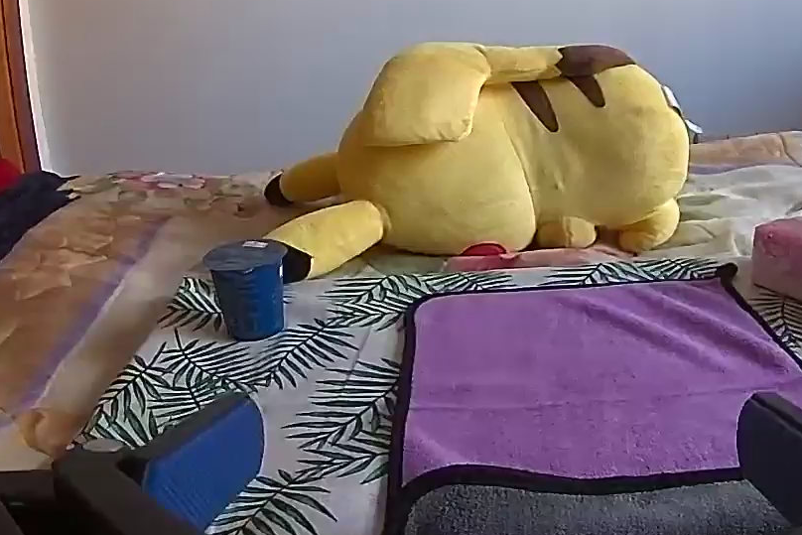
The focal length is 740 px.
which is longer irl, the yellow plush toy or the blue cup
a. the blue cup
b. the yellow plush toy
-> b.
From the camera's view, compared with the blue cup, is the purple towel at (599, 385) right or left?
a. left
b. right
-> b.
On the image's horizontal axis, does the blue cup fall left or right of the yellow plush toy?
a. left
b. right
-> a.
To get to the yellow plush toy, what vertical direction in the photo does the blue cup need to move in?
a. down
b. up
-> b.
On screen, must the purple towel at (599, 385) move down or up to reach the yellow plush toy?
a. down
b. up
-> b.
The yellow plush toy doesn't move, so does the purple towel at (599, 385) have to travel farther from the camera or closer to the camera to get to it?
a. farther
b. closer
-> a.
